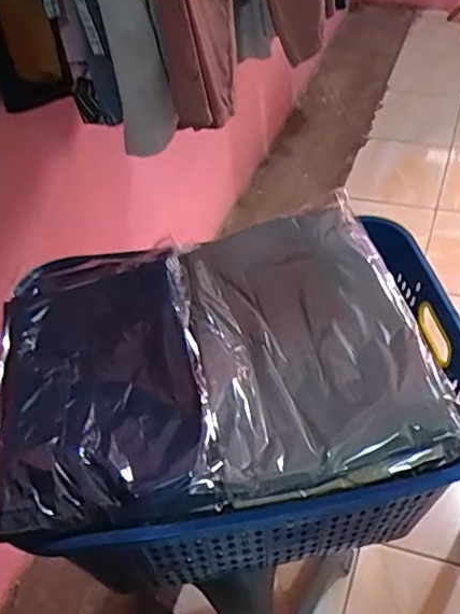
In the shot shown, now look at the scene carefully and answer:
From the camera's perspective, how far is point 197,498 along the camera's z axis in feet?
1.94

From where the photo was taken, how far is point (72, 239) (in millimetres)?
1317

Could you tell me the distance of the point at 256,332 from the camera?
688 mm

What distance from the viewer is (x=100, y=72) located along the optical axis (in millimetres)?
928

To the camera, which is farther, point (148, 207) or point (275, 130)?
point (275, 130)

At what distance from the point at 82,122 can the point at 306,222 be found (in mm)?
497

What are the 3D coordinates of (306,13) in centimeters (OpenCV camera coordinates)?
(13.1, -50.0, 102.2)

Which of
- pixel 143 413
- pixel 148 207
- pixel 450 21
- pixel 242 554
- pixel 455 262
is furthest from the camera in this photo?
pixel 450 21

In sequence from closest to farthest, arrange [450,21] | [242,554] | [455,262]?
[242,554]
[455,262]
[450,21]

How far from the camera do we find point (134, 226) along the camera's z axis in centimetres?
131.5

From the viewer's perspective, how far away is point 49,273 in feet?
2.67

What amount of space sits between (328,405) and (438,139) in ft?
6.07

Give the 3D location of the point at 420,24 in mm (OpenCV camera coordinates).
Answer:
(791, -1172, 2458)

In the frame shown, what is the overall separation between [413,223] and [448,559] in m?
1.01

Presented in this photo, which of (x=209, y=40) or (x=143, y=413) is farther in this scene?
(x=209, y=40)

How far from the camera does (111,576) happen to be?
762 millimetres

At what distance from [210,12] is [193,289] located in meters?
0.43

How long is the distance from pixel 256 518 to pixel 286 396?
0.419 feet

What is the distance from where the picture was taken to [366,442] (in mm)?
578

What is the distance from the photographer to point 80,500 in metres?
0.58

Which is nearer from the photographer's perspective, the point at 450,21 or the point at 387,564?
the point at 387,564

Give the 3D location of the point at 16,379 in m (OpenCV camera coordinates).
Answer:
(-0.239, 0.082, 0.686)

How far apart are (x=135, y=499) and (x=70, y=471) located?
0.224 feet
